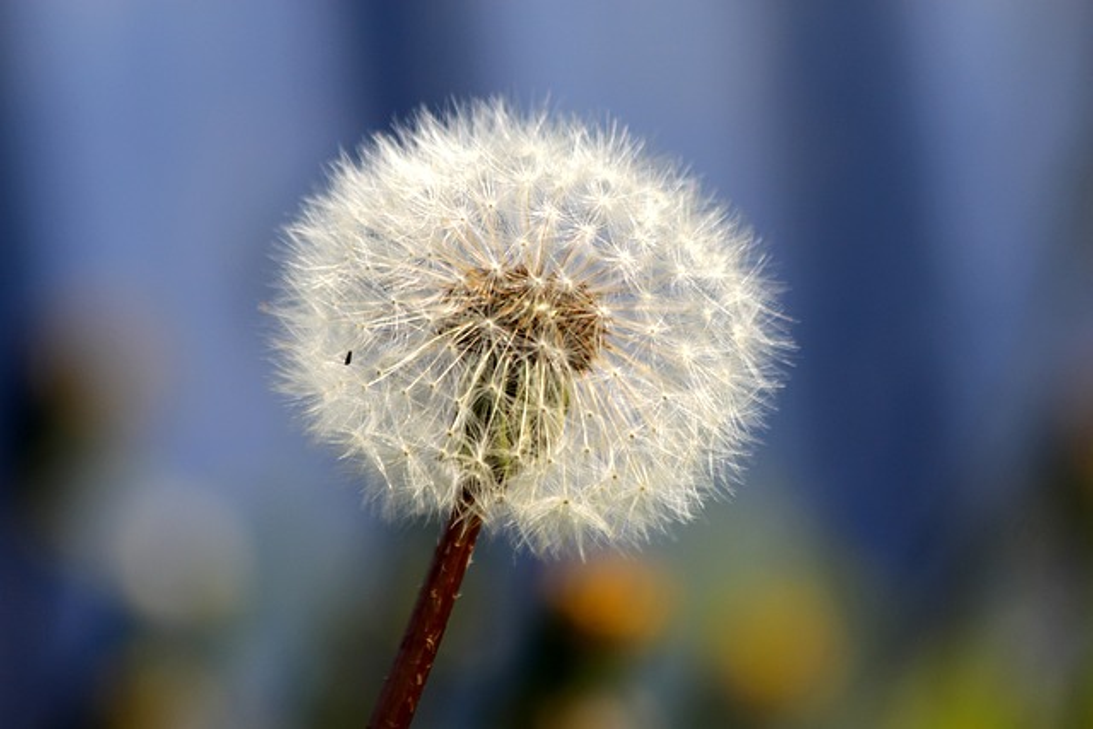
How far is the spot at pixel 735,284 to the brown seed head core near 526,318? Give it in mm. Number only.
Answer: 27
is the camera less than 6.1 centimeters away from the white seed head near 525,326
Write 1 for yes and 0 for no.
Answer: 0
